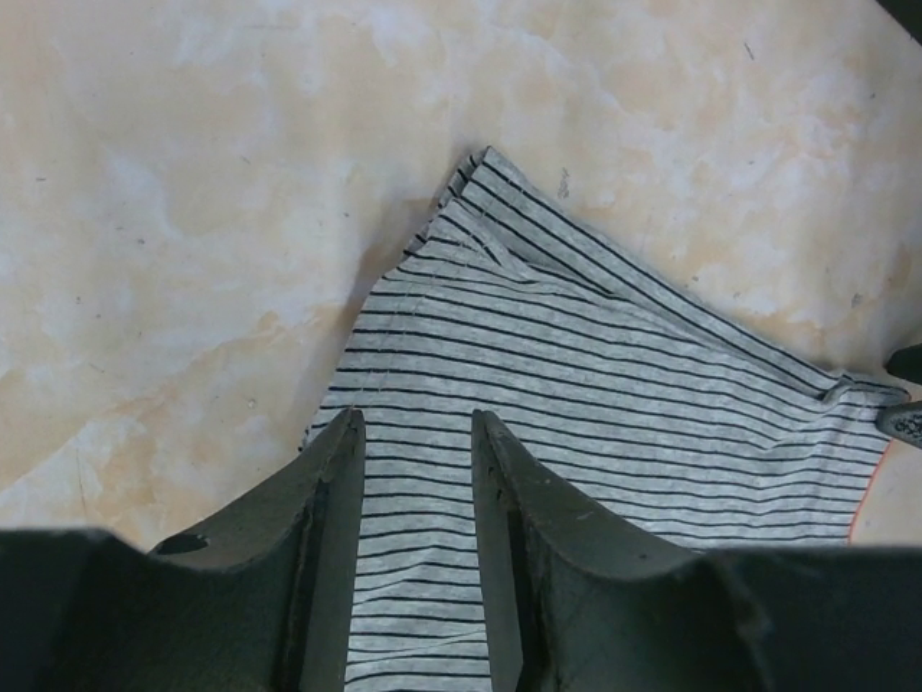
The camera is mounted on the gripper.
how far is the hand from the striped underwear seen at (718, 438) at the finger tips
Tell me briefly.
About 16.5 centimetres.
